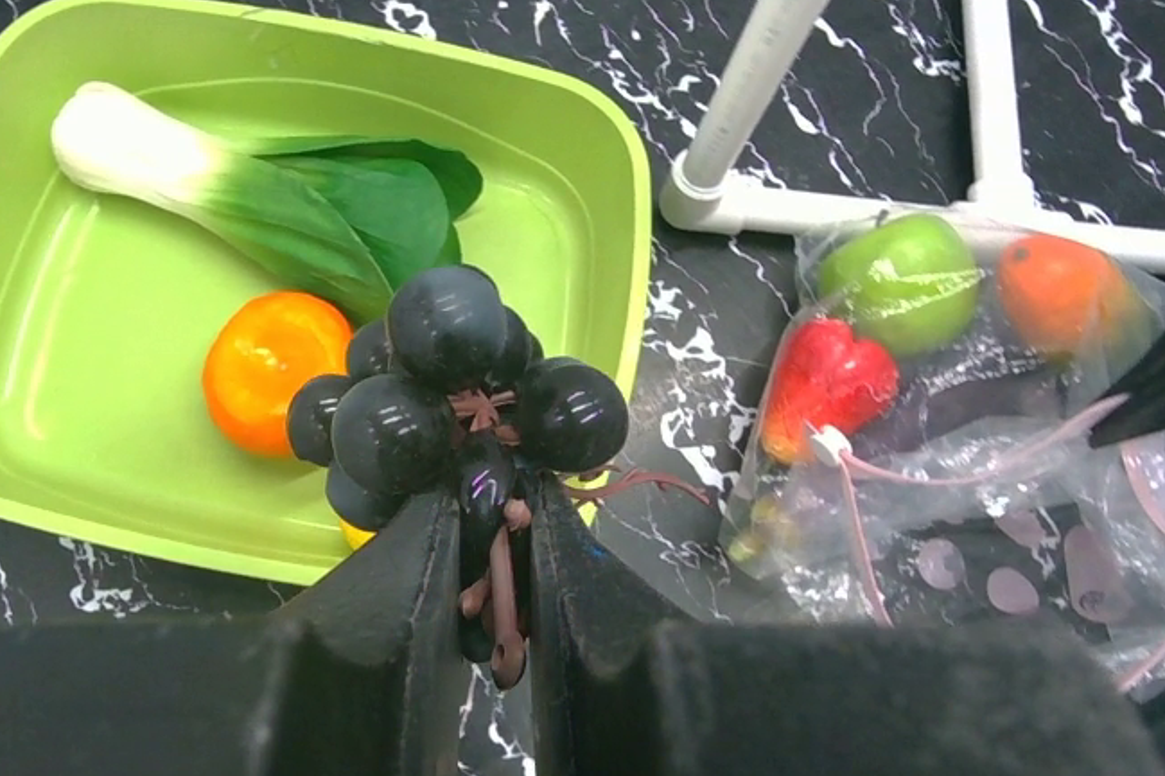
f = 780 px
Query: Hey, how wide's the green apple near (x=900, y=275), in inches? Roughly is fine.
Result: 3 inches
Query: What's the range from the camera to the green apple near (x=900, y=275), in inches? Roughly is fine.
Result: 15 inches
Query: How far off is the red fruit near (x=837, y=369) from the green apple near (x=900, y=275), in inches? Roughly is fine.
Result: 2 inches
Query: Report the depth value at the lime-green tray near (x=54, y=297). Give it in inches. Roughly is fine.
Result: 17 inches
